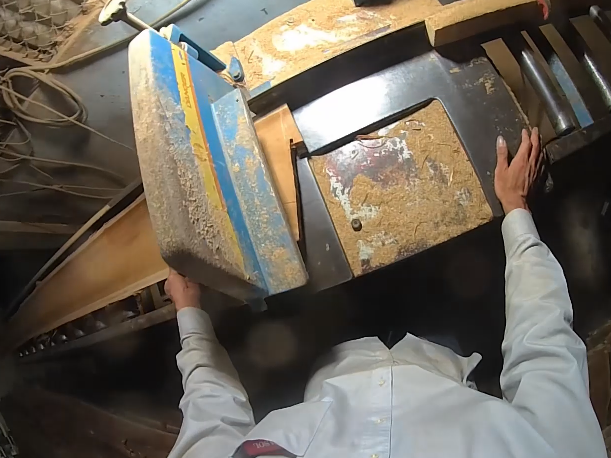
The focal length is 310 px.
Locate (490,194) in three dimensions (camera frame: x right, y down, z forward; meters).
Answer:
(0.358, -0.064, 0.512)

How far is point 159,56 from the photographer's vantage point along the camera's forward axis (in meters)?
0.404

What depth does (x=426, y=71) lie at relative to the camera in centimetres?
54.4

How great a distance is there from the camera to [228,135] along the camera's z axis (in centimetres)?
51.7

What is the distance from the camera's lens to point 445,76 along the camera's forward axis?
528 millimetres

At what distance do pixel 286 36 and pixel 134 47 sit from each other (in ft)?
1.328

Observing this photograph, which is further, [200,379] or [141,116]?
[200,379]

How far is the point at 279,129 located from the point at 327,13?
0.349 m

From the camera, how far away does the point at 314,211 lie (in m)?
0.626

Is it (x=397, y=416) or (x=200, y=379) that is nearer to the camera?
(x=397, y=416)

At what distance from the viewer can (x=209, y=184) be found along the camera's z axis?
438 mm

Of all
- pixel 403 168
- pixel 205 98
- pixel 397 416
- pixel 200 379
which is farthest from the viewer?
pixel 403 168

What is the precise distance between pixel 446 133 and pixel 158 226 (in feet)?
1.769

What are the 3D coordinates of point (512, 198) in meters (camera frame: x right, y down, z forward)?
(0.368, -0.051, 0.450)

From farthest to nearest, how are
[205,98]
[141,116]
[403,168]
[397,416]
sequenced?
[403,168] > [205,98] > [141,116] > [397,416]

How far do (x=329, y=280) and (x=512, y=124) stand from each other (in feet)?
1.622

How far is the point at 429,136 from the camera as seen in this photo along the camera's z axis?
1.835 ft

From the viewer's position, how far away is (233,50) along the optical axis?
0.684m

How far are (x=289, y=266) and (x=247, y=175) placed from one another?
0.168 m

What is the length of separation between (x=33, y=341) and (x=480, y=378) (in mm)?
1893

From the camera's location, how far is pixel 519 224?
0.422m

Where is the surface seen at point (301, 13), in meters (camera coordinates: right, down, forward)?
(-0.008, -0.546, 0.638)
